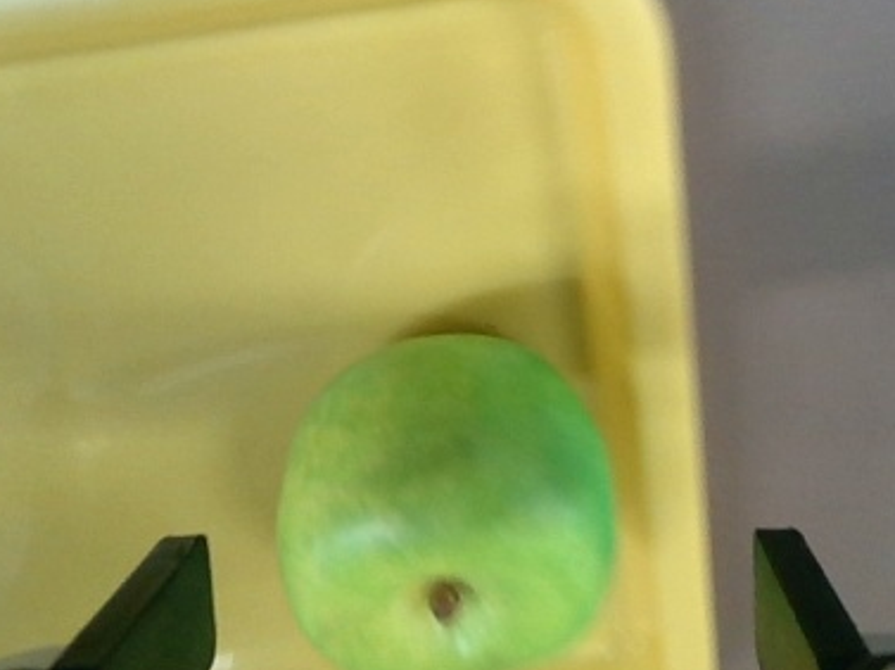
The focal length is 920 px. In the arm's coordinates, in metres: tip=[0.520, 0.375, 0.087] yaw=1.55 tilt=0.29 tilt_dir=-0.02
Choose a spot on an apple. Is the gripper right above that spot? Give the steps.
Apple: pixel (449, 509)
Spot straight below the gripper: (496, 357)
Offset right in the picture ≈ -0.009 m
Offset up in the picture ≈ -0.015 m
Picture right, in the arm's axes = (cos(yaw), sin(yaw)) = (cos(1.55), sin(1.55)) = (0.021, 1.000)
Picture up, in the arm's axes = (-sin(yaw), cos(yaw)) = (-1.000, 0.021)
Move = offset right × picture right + offset up × picture up = -0.009 × (0.021, 1.000) + (-0.015) × (-1.000, 0.021) = (0.015, -0.009) m
New position = tip + move = (0.520, 0.375) + (0.015, -0.009) = (0.535, 0.366) m
Distance to move = √(0.015² + (-0.009)²) = 0.017 m
Lined up (within 0.02 m)? 0.017 < 0.02, so yes
